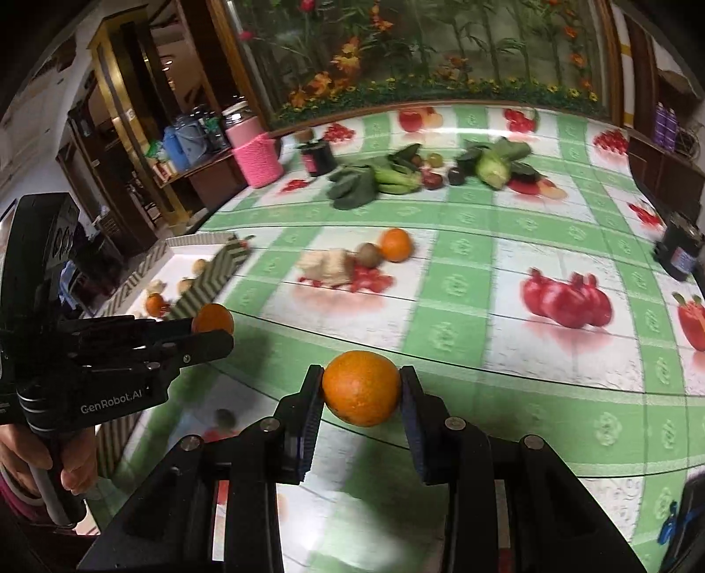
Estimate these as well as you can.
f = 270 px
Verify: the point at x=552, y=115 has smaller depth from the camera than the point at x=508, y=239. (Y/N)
N.
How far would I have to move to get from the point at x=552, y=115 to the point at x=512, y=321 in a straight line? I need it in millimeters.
427 millimetres.
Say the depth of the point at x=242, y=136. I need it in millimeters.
409 millimetres.
